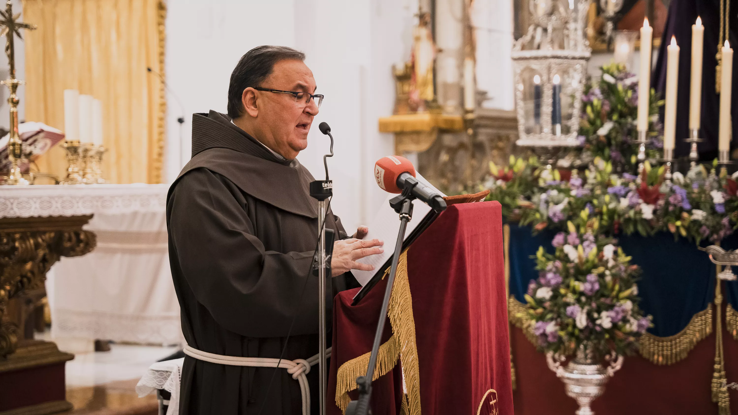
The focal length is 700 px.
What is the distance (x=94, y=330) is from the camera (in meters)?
6.41

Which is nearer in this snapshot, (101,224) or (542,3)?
(542,3)

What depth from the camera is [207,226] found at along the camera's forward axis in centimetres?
202

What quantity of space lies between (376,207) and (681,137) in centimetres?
269

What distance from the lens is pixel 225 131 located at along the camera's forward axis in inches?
91.7

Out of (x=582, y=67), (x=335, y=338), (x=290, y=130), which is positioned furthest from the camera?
(x=582, y=67)

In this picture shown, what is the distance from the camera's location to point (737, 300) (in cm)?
348

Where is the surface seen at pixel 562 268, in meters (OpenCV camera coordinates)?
(1.03, 0.32, 3.69)

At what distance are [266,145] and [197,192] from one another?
38 centimetres

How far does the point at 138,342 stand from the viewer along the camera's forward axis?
6574 mm

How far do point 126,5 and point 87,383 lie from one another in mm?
4238

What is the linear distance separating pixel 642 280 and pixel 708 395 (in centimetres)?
66

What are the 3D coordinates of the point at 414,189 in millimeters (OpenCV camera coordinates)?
(112, -44, 1705)

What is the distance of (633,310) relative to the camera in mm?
3586

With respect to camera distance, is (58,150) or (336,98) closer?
(336,98)

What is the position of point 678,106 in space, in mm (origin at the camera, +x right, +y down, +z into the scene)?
(1856, -609, 4184)

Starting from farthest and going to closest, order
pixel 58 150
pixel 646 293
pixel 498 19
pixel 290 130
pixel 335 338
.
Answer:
1. pixel 58 150
2. pixel 498 19
3. pixel 646 293
4. pixel 290 130
5. pixel 335 338

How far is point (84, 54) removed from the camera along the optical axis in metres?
7.62

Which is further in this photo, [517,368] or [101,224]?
[101,224]

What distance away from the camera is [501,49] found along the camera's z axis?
5.66 metres

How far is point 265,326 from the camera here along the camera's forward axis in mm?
2053

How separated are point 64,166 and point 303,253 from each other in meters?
6.26

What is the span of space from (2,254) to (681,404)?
153 inches
